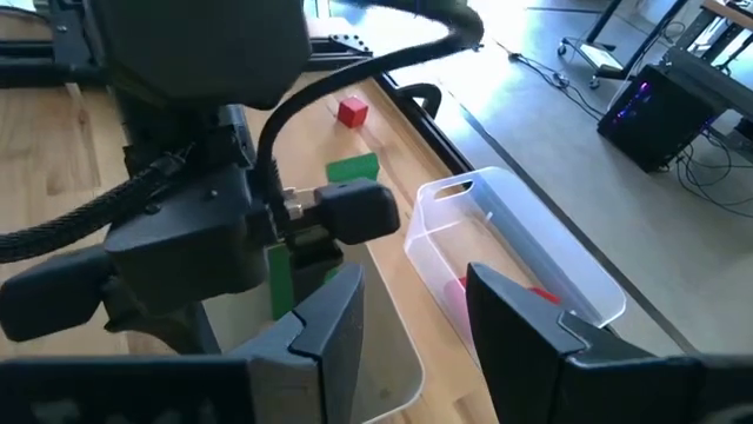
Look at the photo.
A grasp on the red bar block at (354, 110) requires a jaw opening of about 0.04 m.
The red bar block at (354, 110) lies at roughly 0.53 m from the camera.
